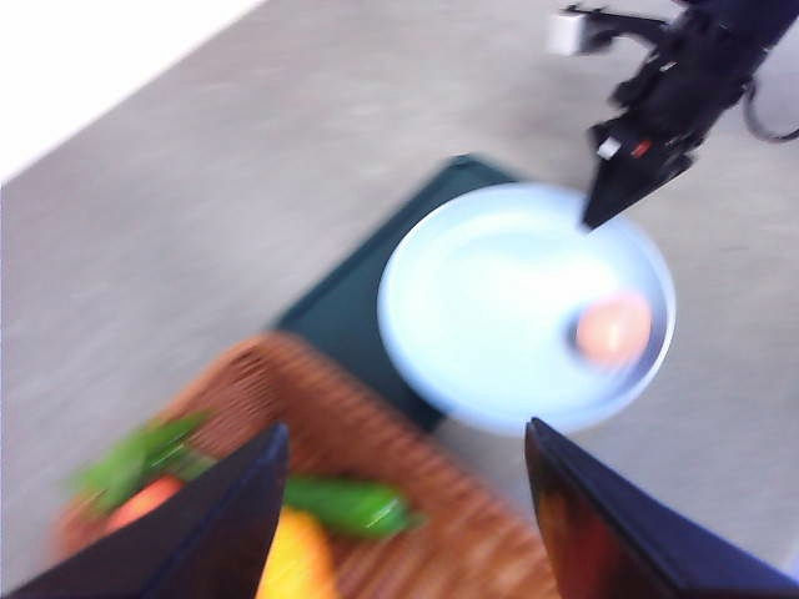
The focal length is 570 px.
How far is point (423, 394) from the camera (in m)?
0.43
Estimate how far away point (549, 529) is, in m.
0.11
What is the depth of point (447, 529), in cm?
35.3
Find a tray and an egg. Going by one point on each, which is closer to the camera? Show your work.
Tray: pixel (476, 549), depth ~ 34.5 cm
Egg: pixel (614, 327), depth ~ 39.5 cm
Comparison: 34.5 < 39.5
Closer: tray
